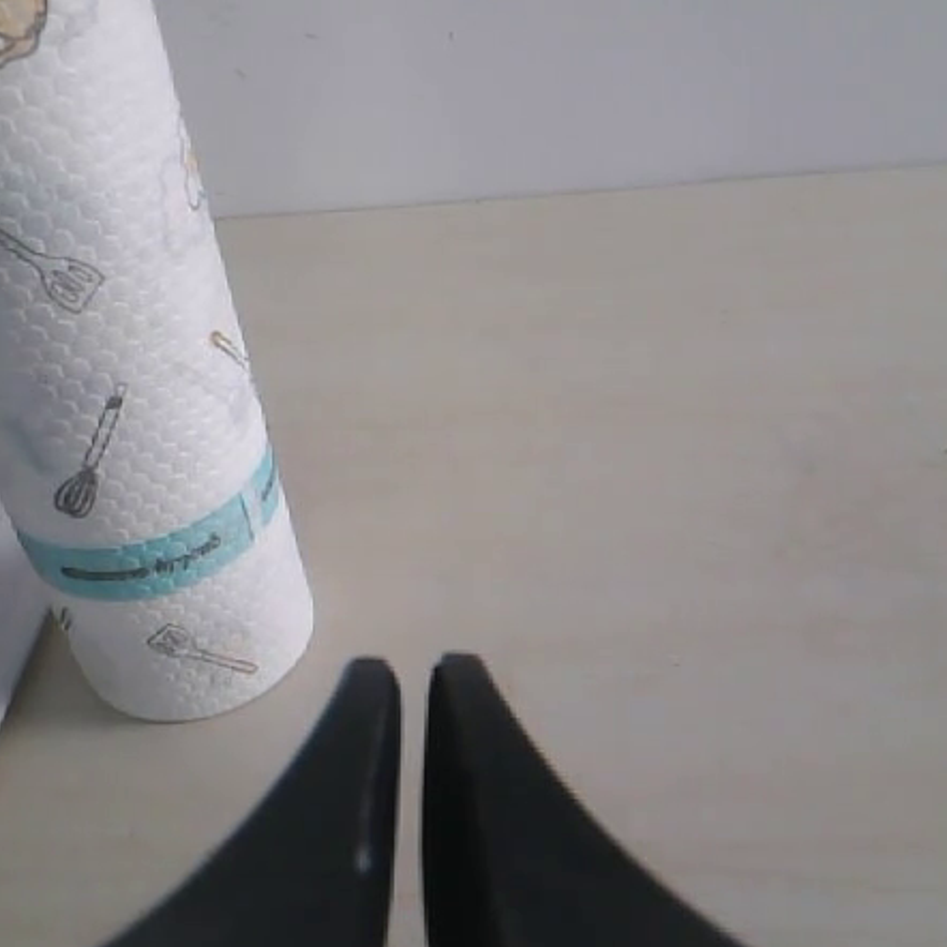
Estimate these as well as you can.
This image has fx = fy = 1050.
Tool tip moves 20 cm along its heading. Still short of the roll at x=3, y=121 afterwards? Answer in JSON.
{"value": false}
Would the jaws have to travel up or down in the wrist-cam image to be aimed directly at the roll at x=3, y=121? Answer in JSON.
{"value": "up"}
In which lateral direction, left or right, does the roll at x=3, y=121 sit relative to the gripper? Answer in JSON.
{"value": "left"}
